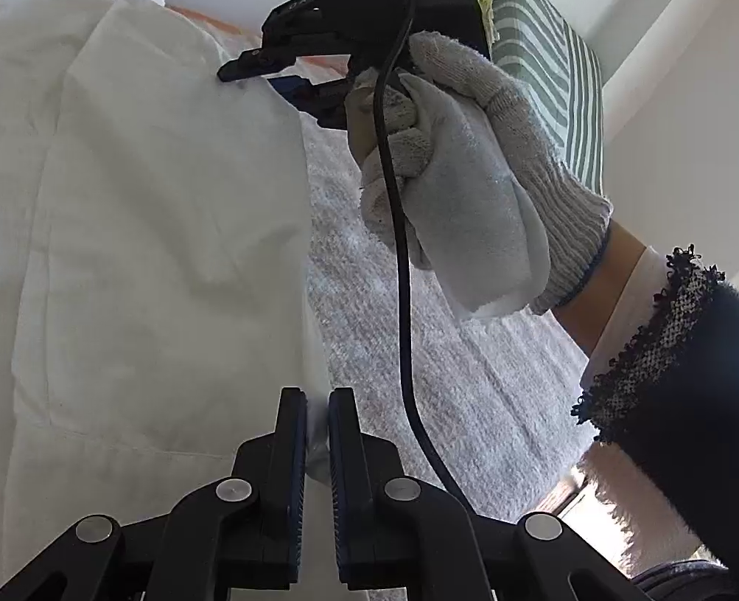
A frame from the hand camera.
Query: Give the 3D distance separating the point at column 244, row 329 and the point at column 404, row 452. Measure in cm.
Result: Roughly 9.0cm.
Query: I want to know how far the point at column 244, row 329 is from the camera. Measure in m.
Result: Roughly 0.160m.
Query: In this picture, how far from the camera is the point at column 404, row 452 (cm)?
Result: The point at column 404, row 452 sits about 19.4cm away.
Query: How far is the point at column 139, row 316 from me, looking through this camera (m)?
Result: 0.146m from the camera.
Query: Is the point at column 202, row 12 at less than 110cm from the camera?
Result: yes
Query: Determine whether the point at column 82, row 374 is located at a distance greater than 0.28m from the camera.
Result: no
